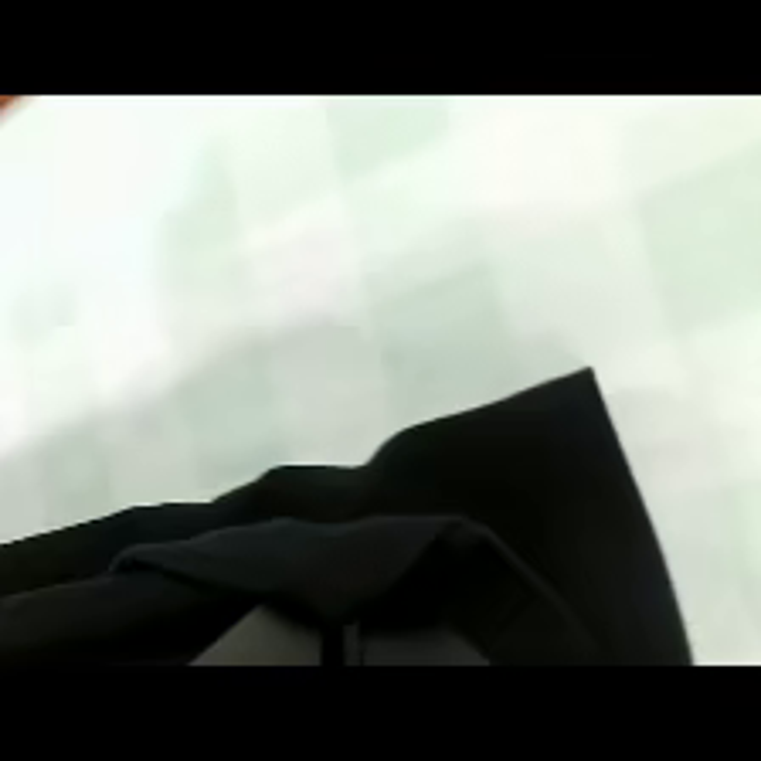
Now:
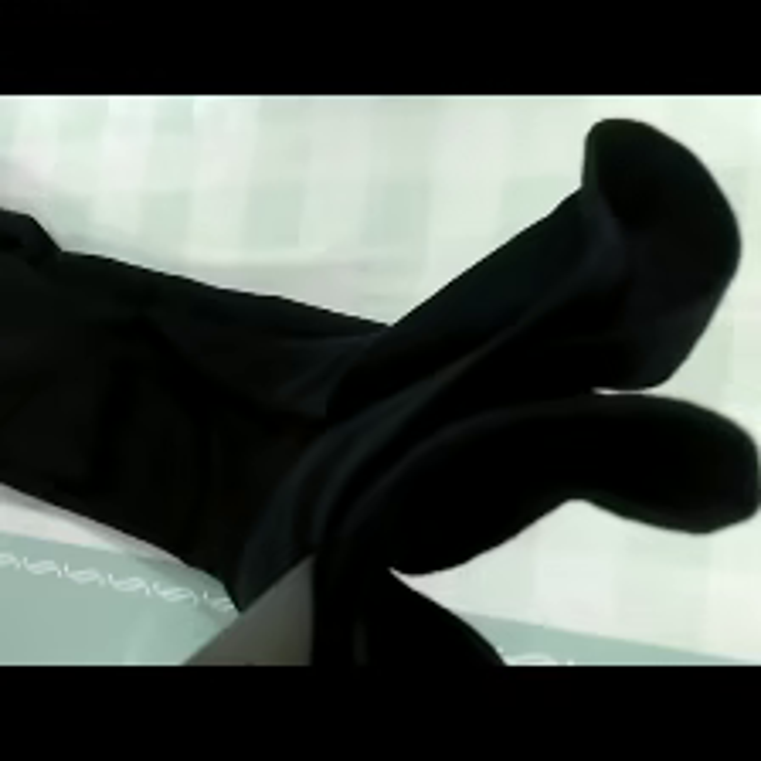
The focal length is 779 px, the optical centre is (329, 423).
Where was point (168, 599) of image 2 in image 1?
out of view
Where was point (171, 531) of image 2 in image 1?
out of view
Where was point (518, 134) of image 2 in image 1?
[177, 325]
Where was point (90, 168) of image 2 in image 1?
out of view
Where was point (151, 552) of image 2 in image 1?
out of view
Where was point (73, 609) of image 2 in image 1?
out of view
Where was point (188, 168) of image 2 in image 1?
out of view
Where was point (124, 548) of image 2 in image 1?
out of view
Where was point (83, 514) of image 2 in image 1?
out of view
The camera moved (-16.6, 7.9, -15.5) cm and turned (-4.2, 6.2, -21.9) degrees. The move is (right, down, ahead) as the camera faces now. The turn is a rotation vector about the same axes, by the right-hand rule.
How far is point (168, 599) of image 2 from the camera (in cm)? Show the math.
Same point in image 1: out of view, so can't triangulate
Depth ≈ 46.7 cm
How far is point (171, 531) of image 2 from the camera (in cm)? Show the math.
Same point in image 1: out of view, so can't triangulate
Depth ≈ 46.5 cm
